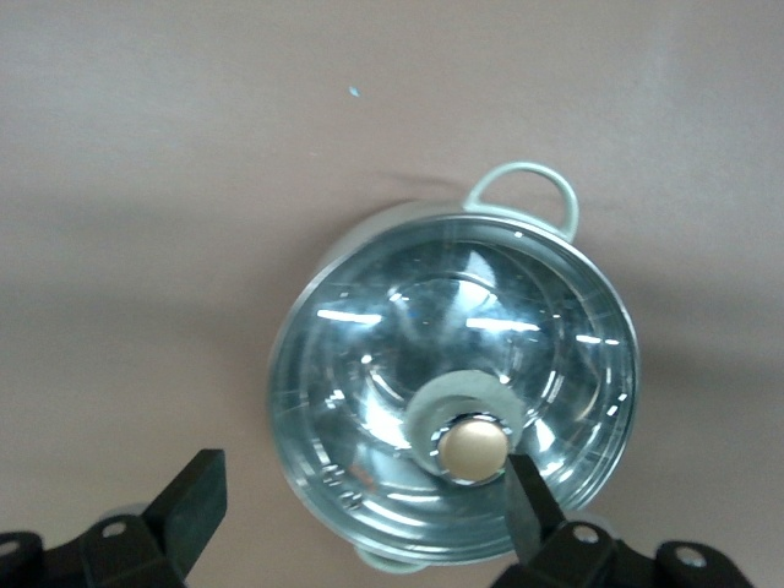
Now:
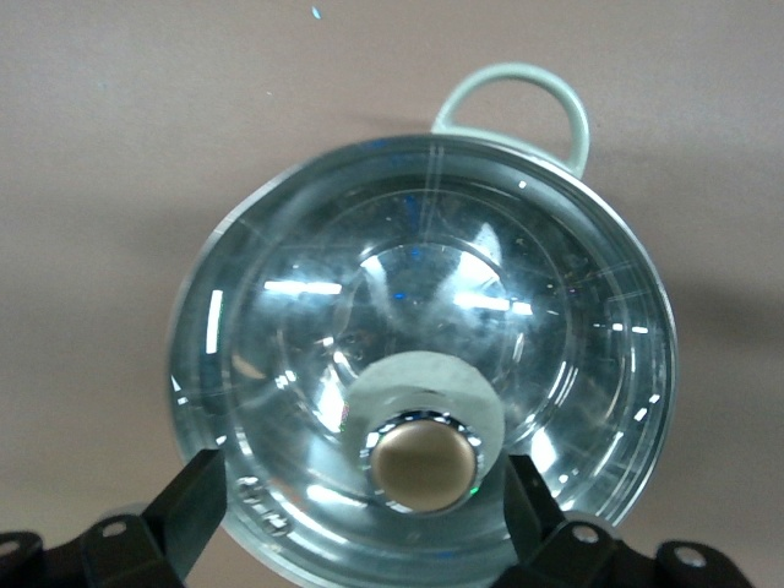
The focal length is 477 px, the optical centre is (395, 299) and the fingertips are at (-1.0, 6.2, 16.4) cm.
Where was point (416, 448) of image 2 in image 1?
[470, 438]
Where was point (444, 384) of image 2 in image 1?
[481, 393]
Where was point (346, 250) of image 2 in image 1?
[381, 288]
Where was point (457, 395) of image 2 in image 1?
[492, 400]
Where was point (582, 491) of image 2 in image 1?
[566, 475]
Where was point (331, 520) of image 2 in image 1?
[392, 495]
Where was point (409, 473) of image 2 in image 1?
[466, 455]
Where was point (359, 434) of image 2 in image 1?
[422, 431]
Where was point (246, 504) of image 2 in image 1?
[330, 486]
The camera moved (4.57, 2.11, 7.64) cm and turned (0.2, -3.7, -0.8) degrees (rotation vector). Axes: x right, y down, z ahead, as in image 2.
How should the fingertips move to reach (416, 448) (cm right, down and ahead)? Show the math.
Match in image 1: (470, 438)
Lens distortion: small
Corrected for the turn = (470, 438) rotated by (-0.2, 3.7, 0.8) degrees = (500, 443)
Parallax in x = 500 - 416 = 84 px
Pixels from centre = 500 - 395 = 105 px
Depth = (focal length * move right - pixels from centre * move ahead) / parallax = (477 * 4.57 - 105 * 7.64) / 84 = (2179.89 - 802.2) / 84 = 1377.69 / 84 = 16.4 cm
Right of the camera = (x - centre x) * depth / focal length = (416 - 395) * 16.4 / 477 = 0.7 cm
Down from the camera = (y - centre y) * depth / focal length = (448 - 299) * 16.4 / 477 = 5.1 cm
From the fingertips = (right, down, depth) - fingertips = (0.7, 5.1, 16.4) - (-1.0, 6.2, 16.4) = (1.7, -1.1, 0.0) cm
Between the fingers? maybe
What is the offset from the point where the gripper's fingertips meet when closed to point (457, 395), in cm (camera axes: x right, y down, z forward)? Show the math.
Match in image 1: (492, 400)
Lens distortion: small
Corrected for the turn = (492, 400) rotated by (-0.2, 3.7, 0.8) degrees = (523, 405)
Parallax in x = 523 - 457 = 66 px
Pixels from centre = 523 - 395 = 128 px
Depth = (focal length * move right - pixels from centre * move ahead) / parallax = (477 * 4.57 - 128 * 7.64) / 66 = (2179.89 - 977.92) / 66 = 1201.97 / 66 = 18.2 cm
Right of the camera = (x - centre x) * depth / focal length = (457 - 395) * 18.2 / 477 = 2.4 cm
Down from the camera = (y - centre y) * depth / focal length = (395 - 299) * 18.2 / 477 = 3.7 cm
From the fingertips = (right, down, depth) - fingertips = (2.4, 3.7, 18.2) - (-1.0, 6.2, 16.4) = (3.4, -2.5, 1.8) cm
Between the fingers? no
